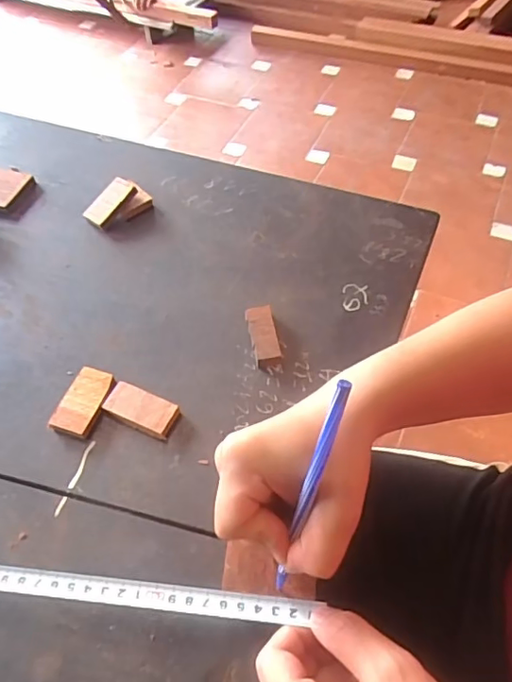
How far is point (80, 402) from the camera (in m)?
0.414
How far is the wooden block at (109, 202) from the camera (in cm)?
54.6
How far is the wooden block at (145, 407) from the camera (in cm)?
41.0
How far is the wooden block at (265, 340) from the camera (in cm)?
44.8
